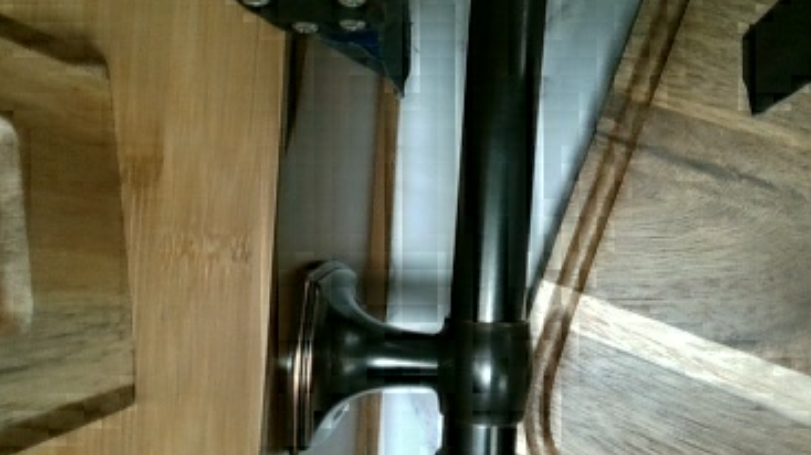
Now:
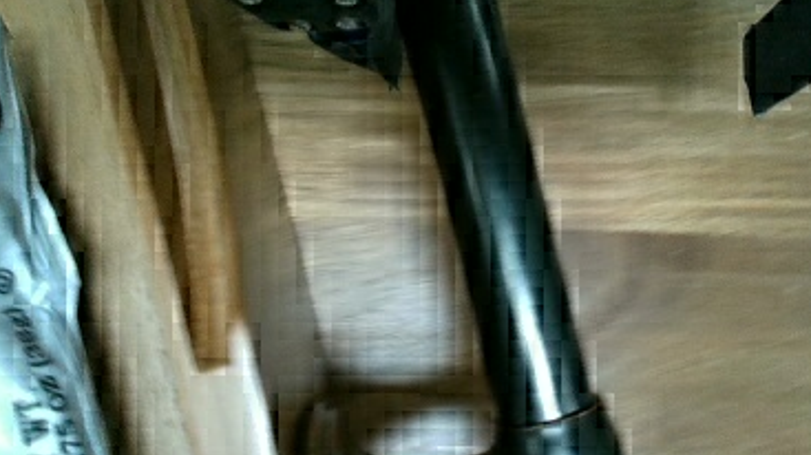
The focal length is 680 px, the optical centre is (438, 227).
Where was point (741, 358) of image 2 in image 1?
out of view
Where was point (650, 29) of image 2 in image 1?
out of view
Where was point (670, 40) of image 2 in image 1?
out of view
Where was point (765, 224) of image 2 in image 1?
out of view
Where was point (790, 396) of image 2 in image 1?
out of view
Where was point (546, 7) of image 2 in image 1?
out of view
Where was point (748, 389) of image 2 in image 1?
out of view
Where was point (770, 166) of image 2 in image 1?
out of view
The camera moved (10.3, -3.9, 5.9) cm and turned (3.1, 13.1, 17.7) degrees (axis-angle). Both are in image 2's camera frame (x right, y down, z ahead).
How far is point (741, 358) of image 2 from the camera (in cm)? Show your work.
Same point in image 1: out of view, so can't triangulate
Estimated depth ≈ 21.7 cm
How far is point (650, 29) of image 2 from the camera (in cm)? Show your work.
Same point in image 1: out of view, so can't triangulate
Estimated depth ≈ 21.9 cm
